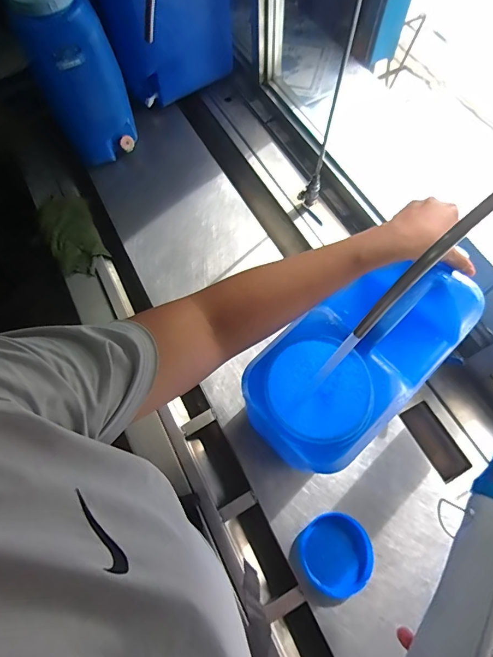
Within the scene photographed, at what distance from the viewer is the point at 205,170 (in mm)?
1024

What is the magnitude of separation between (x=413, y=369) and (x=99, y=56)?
86.2 centimetres

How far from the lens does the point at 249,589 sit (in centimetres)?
60.9

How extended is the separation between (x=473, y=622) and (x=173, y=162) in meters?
1.051

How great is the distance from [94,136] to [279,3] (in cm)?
56.2

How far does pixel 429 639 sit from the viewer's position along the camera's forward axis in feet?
1.019

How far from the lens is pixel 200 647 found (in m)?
0.245

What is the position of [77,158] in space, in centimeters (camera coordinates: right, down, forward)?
(-48.3, -48.8, 106.4)

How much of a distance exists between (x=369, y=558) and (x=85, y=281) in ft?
2.668

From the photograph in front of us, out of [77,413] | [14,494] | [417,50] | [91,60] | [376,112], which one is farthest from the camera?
[417,50]

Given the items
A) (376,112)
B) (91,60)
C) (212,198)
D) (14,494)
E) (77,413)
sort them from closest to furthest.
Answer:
(14,494) → (77,413) → (91,60) → (212,198) → (376,112)

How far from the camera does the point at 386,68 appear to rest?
1421 mm

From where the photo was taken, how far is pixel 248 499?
0.761 meters

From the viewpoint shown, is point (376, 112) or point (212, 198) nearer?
point (212, 198)

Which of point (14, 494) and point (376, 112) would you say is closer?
point (14, 494)

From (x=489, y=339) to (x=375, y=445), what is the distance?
0.306 metres

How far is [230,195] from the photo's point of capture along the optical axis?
98.9cm

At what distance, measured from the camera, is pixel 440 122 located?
5.290ft

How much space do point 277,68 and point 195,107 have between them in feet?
0.855

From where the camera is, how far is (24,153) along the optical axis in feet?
3.351

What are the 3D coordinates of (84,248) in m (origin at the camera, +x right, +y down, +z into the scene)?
(-0.399, -0.198, 0.930)

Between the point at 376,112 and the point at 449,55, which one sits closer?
the point at 376,112

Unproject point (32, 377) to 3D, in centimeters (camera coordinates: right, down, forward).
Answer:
(-12.5, 2.8, 22.8)
